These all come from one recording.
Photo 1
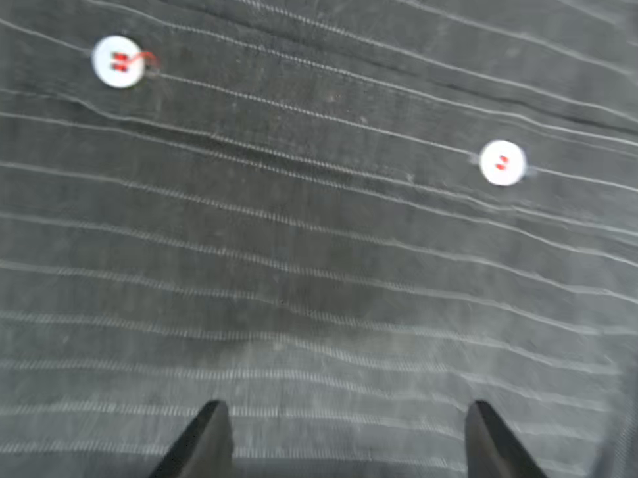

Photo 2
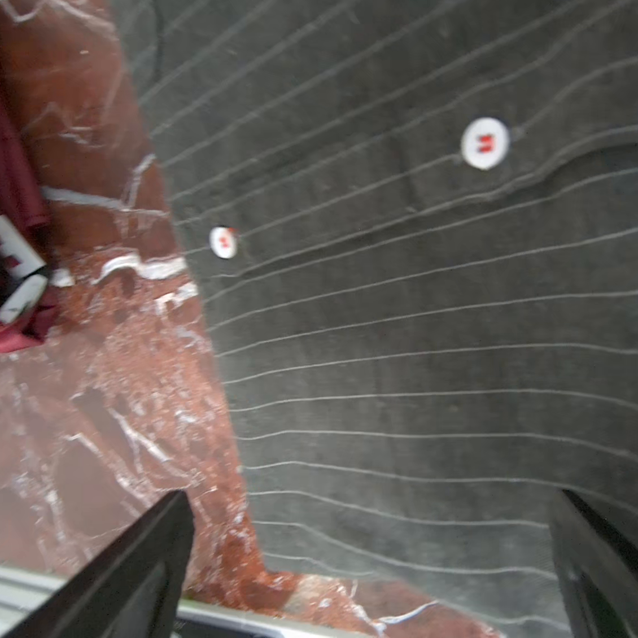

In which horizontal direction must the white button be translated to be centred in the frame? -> Left
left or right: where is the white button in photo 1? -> Left
